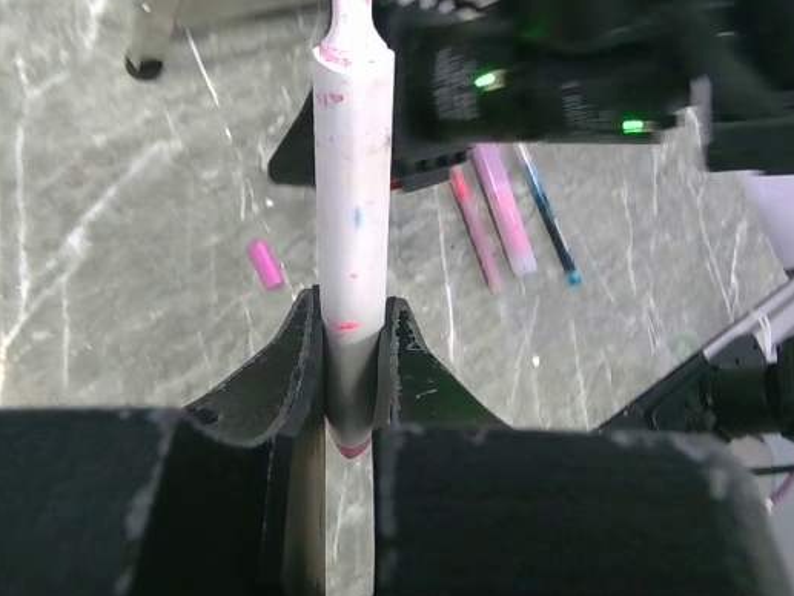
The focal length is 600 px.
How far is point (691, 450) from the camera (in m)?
0.03
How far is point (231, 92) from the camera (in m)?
0.42
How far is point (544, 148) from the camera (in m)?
0.56
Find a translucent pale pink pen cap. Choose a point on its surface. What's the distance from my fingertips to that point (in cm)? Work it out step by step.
Where the fingertips would meet: at (364, 309), depth ≈ 14.9 cm
Translucent pale pink pen cap: at (269, 271), depth ≈ 38.7 cm
Forward = object depth - fingertip depth = 38.7 - 14.9 = 23.8 cm
Right of the fingertips ≈ -7.0 cm
Down from the fingertips ≈ 0.4 cm
Straight-line distance = √(forward² + right² + down²) = √(23.8² + (-7.0)² + 0.4²) = 24.8 cm
